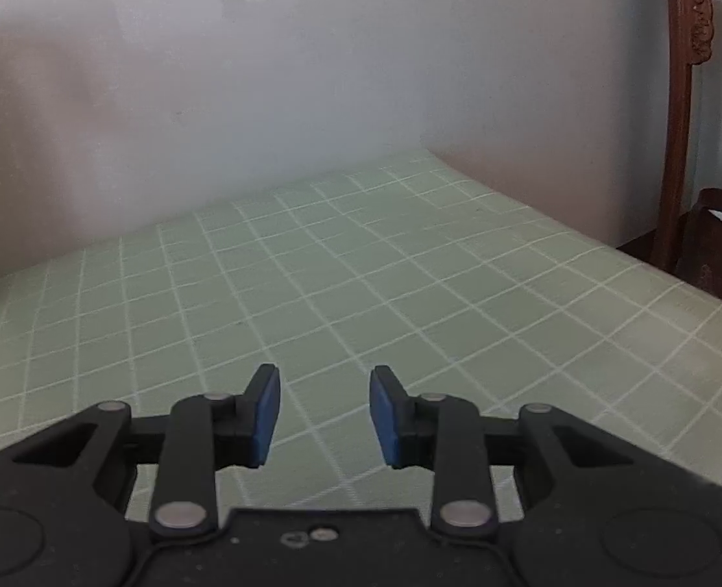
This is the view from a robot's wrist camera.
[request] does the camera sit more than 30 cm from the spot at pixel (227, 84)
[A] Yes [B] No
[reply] [A] Yes
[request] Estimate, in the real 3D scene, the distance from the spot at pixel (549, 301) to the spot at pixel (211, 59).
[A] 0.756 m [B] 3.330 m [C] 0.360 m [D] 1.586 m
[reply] [C] 0.360 m
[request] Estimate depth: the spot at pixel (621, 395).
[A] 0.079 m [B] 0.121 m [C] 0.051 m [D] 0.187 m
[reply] [D] 0.187 m
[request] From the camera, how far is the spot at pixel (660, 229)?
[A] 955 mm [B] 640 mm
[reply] [B] 640 mm
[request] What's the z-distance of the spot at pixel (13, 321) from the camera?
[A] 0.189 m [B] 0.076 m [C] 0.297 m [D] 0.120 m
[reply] [C] 0.297 m
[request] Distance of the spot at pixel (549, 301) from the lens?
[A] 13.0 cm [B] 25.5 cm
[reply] [B] 25.5 cm
